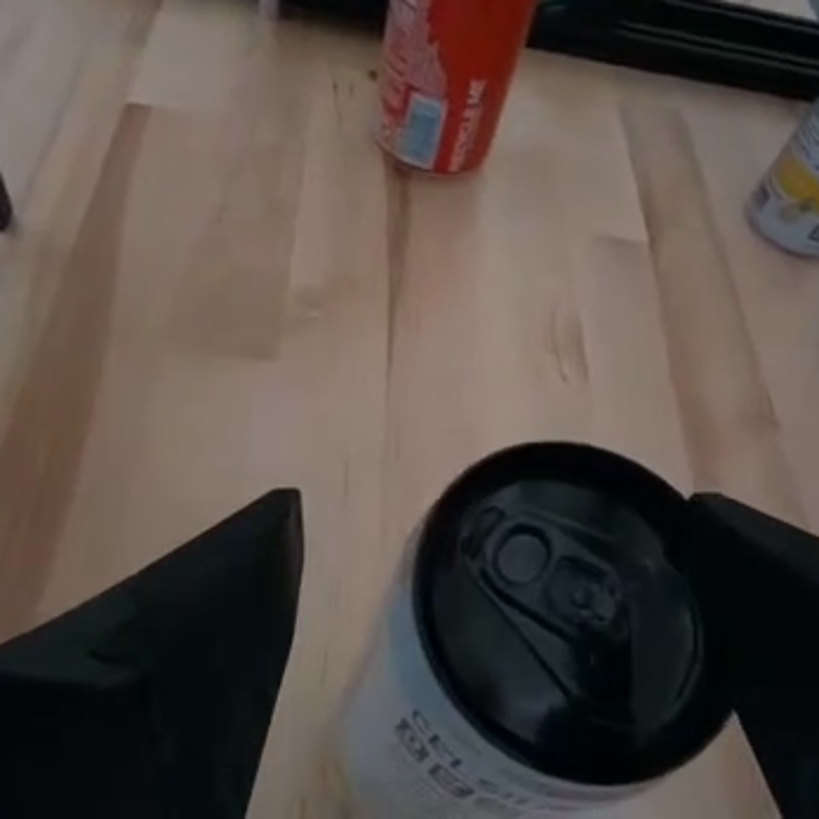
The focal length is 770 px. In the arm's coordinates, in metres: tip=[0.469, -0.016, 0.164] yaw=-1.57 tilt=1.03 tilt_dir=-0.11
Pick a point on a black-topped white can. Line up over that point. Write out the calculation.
Black-topped white can: at (558, 620)
Where the gripper would land: (494, 576)
Error right in the picture ~ 0.010 m
Error up in the picture ~ -0.006 m
Picture right, in the arm's axes = (cos(yaw), sin(yaw)) = (cos(-1.57), sin(-1.57)) = (0.001, -1.000)
Picture up, in the arm's axes = (-sin(yaw), cos(yaw)) = (1.000, 0.001)
Move = error right * picture right + error up * picture up = 0.010 * (0.001, -1.000) + (-0.006) * (1.000, 0.001) = (-0.006, -0.010) m
Goal = tip + move = (0.469, -0.016) + (-0.006, -0.010) = (0.463, -0.026) m
Distance to move = sqrt((-0.006)**2 + (-0.010)**2) = 0.012 m
Lined up before the move (within 0.02 m)? 0.012 < 0.02, so yes
